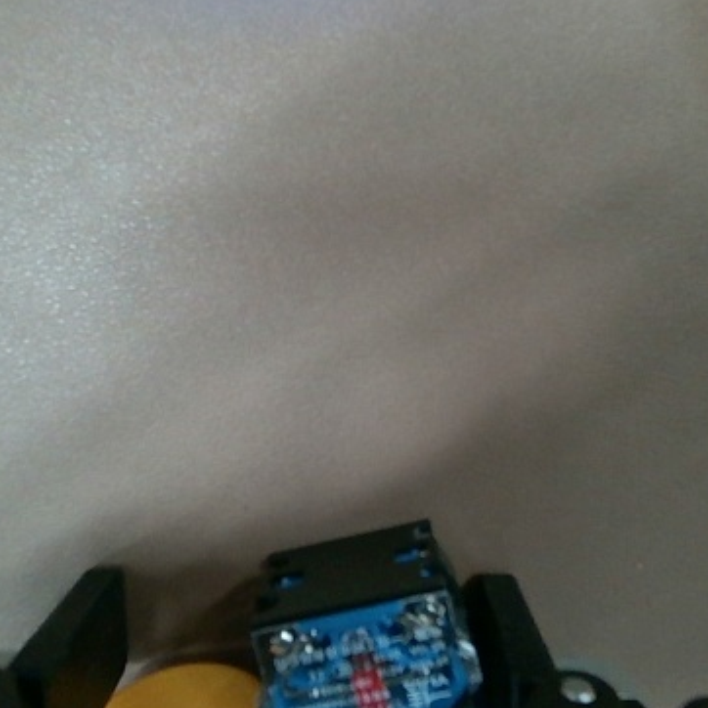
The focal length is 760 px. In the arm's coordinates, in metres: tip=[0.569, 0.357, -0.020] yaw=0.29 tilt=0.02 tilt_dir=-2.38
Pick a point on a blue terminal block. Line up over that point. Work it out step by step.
Blue terminal block: pixel (364, 660)
Where the gripper would land: (309, 605)
Gap right in the image ≈ 0.012 m
Gap up in the image ≈ 0.011 m (measured in the arm's xy plane; from this camera angle, the point appears below the landing spot)
Image right, in the arm's axes = (cos(yaw), sin(yaw)) = (cos(0.29), sin(0.29)) = (0.958, 0.286)
Image up, in the arm's axes = (-sin(yaw), cos(yaw)) = (-0.286, 0.958)
Move = gap right · image right + gap up · image up = 0.012 · (0.958, 0.286) + 0.011 · (-0.286, 0.958) = (0.008, 0.014) m
New position = tip + move = (0.569, 0.357) + (0.008, 0.014) = (0.577, 0.371) m
Distance to move = √(0.008² + 0.014²) = 0.016 m
Lined up before the move (within 0.02 m)? 0.016 < 0.02, so yes
